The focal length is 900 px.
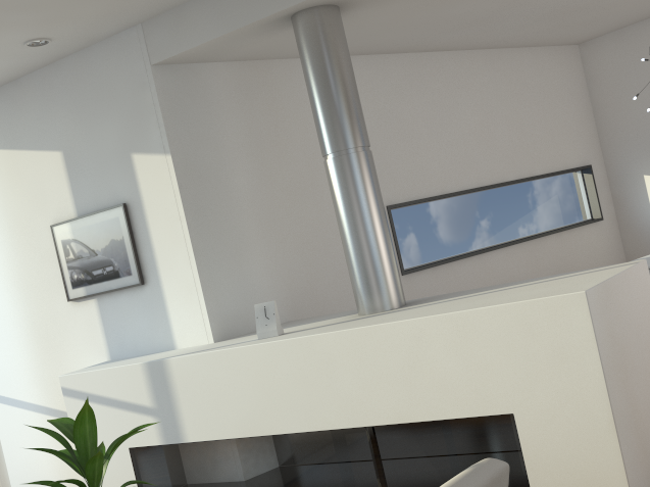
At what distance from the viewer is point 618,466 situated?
2.97 m

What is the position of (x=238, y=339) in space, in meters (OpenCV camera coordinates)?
(-0.40, 0.45, 4.25)

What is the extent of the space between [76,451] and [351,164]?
5.42 ft

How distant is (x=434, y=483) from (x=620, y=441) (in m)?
0.76

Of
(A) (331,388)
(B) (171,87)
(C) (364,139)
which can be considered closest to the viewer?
(A) (331,388)

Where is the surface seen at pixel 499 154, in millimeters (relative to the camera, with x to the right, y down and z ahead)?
(1132, -576, 5808)

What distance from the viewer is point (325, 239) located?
4.85m

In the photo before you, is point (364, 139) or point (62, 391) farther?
point (62, 391)

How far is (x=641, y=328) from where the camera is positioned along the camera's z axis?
3353 millimetres

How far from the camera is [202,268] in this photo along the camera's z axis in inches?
173

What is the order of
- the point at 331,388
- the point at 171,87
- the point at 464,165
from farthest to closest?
the point at 464,165 > the point at 171,87 > the point at 331,388

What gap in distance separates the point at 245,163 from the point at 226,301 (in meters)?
0.71

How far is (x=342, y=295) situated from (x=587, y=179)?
2.48 m

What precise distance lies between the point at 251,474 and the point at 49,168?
2021mm

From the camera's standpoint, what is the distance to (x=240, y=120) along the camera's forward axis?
463 cm

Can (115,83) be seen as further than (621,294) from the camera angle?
Yes

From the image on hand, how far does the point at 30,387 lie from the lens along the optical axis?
5204mm

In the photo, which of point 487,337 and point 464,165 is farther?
point 464,165

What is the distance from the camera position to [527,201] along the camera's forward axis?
6048 millimetres

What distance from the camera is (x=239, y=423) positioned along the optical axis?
3.91m

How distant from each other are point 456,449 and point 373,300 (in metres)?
0.84

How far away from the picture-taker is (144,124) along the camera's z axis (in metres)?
4.43

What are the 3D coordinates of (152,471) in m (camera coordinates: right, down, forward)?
(-0.80, 1.06, 4.29)
